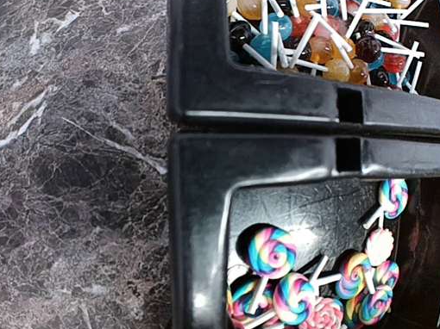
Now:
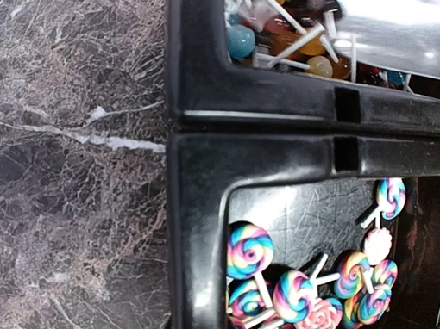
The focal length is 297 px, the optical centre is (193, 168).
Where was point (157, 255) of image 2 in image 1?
hidden
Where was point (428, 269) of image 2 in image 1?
moved
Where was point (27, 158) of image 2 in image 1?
[100, 171]
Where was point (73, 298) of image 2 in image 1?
[105, 311]
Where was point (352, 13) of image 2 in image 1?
hidden
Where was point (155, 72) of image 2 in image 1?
hidden
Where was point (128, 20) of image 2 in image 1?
hidden
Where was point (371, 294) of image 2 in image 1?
moved
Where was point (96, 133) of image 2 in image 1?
hidden
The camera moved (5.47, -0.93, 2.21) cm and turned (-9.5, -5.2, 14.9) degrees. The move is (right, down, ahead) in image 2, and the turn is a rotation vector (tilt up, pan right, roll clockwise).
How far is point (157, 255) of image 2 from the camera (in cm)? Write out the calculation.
In image 1: hidden, so can't triangulate
Depth ~ 15.8 cm
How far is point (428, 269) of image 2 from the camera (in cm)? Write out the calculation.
In image 1: it moved, so can't triangulate
Depth ~ 13.2 cm
